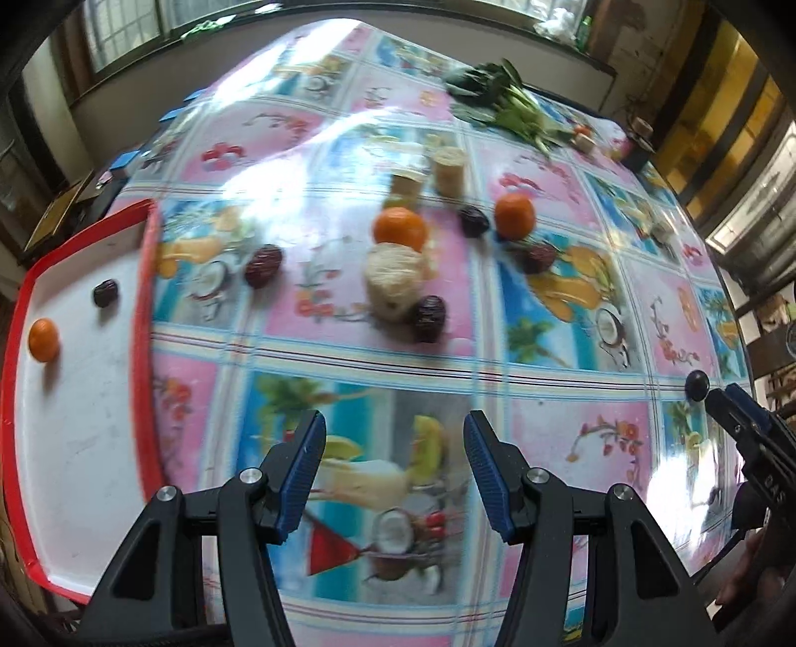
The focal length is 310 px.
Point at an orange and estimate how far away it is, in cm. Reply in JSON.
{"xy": [399, 225], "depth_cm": 17.7}
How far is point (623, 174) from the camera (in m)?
0.320
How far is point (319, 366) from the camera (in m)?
0.167
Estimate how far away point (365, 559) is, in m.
0.125
